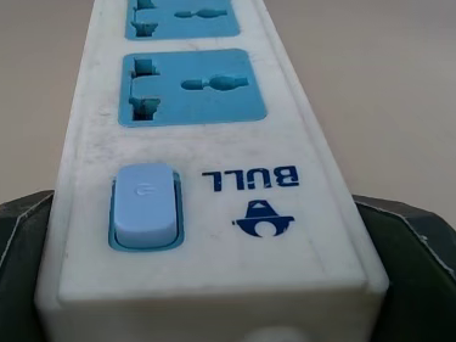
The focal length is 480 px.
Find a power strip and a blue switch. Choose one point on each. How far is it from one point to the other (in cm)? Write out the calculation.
Power strip: at (208, 248), depth ≈ 7.5 cm
Blue switch: at (144, 218), depth ≈ 7.7 cm
Gap across the image ≈ 1.1 cm
Depth gap = 7.7 − 7.5 = 0.2 cm
Distance = √(gap across the image² + depth gap²) = √(1.1² + 0.2²) = 1.1 cm
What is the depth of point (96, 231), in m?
0.079
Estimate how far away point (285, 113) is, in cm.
10.3
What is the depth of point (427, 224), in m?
0.072
